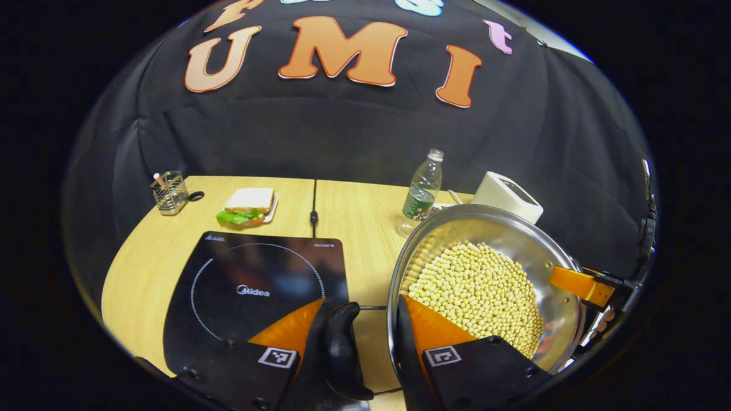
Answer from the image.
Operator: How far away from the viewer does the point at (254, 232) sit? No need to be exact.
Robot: The camera is 15 inches from the point at (254, 232).
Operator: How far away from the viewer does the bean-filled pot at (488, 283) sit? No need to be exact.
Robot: The camera is 7 inches from the bean-filled pot at (488, 283).
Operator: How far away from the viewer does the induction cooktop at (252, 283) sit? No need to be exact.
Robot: The camera is 9 inches from the induction cooktop at (252, 283).
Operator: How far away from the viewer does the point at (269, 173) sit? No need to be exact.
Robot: The camera is 27 inches from the point at (269, 173).
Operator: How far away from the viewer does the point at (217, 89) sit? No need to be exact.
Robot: The camera is 17 inches from the point at (217, 89).
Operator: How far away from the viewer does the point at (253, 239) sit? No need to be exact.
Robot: The camera is 12 inches from the point at (253, 239).
